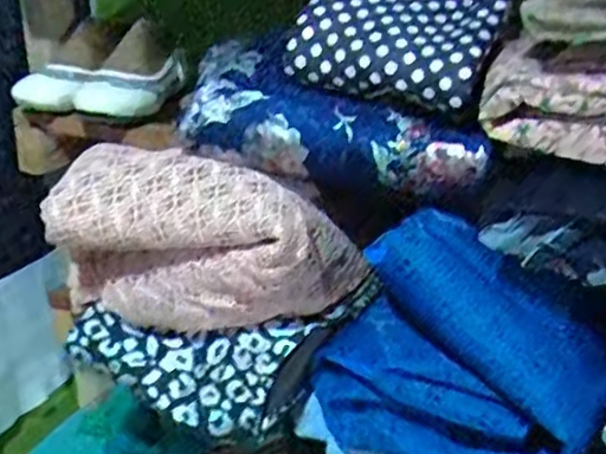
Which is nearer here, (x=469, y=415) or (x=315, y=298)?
(x=469, y=415)

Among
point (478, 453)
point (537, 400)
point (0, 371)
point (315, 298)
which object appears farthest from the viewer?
point (0, 371)

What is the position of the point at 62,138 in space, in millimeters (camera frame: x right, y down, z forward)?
(-290, -106, 891)

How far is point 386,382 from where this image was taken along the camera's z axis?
68.3cm

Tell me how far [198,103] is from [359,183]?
173mm

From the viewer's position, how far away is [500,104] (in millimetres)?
574

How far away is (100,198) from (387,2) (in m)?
0.327

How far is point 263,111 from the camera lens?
2.282 ft

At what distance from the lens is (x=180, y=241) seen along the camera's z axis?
0.704 metres

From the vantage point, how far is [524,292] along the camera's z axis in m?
0.644

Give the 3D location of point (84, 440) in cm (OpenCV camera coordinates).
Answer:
(-32.1, 31.4, 106.6)

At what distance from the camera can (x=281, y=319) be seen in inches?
30.99

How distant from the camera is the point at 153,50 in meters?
0.858

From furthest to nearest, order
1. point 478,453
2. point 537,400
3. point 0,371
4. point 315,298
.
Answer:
point 0,371, point 315,298, point 478,453, point 537,400

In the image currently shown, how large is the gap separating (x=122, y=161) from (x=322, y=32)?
0.244m

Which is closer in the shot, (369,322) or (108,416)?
(369,322)

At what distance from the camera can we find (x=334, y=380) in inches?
29.64

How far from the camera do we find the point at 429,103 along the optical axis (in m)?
0.637

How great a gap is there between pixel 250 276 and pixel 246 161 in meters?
0.111

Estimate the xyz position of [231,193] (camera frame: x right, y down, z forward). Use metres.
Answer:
(-0.068, -0.031, 0.701)

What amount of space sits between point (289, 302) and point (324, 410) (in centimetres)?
12.0

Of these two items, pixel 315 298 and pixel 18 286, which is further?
pixel 18 286

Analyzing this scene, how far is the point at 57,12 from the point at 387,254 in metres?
0.534
